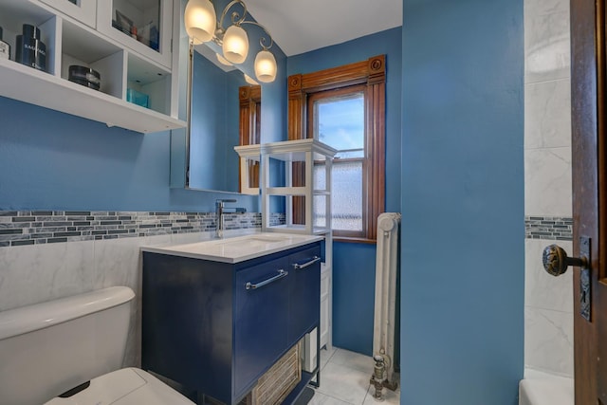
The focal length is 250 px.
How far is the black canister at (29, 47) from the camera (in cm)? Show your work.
Endpoints: (31, 24), (31, 67)
Real span ≈ 12.0 cm
Span in pixels = 67 - 24 = 43 px
Distance from the camera = focal length × real span / span in pixels = 250 × 12.0 / 43 = 69.8 cm
